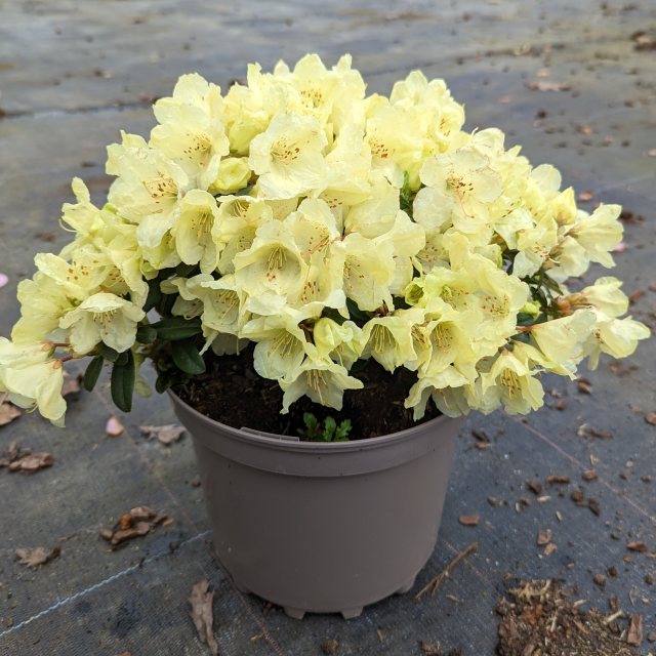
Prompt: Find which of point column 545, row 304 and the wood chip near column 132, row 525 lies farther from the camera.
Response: The wood chip near column 132, row 525

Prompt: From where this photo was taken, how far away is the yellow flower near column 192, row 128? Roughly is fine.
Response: 72 cm

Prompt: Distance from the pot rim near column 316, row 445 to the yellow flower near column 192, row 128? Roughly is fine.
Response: 24 cm

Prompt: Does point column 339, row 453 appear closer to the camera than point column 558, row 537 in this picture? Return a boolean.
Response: True

